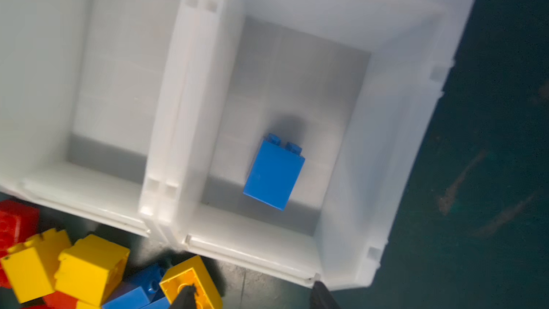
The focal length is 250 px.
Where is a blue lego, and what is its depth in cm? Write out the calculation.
Pixel: (276, 167)
Opposite edges: (253, 162), (296, 180)
Span in pixels = √((296 − 253)² + (180 − 162)²) = 47 px
Physical span ≈ 3.2 cm
Depth = focal length × physical span ÷ span in pixels = 250 × 3.2 ÷ 47 = 17.0 cm
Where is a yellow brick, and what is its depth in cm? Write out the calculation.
Pixel: (31, 263)
Opposite edges: (28, 238), (54, 291)
Span in pixels = √((54 − 28)² + (291 − 238)²) = 59 px
Physical span ≈ 4.5 cm
Depth = focal length × physical span ÷ span in pixels = 250 × 4.5 ÷ 59 = 19.1 cm
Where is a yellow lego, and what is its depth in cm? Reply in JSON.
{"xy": [92, 263], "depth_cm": 19.3}
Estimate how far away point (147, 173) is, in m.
0.132
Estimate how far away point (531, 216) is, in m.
0.204
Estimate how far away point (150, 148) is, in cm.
13.0
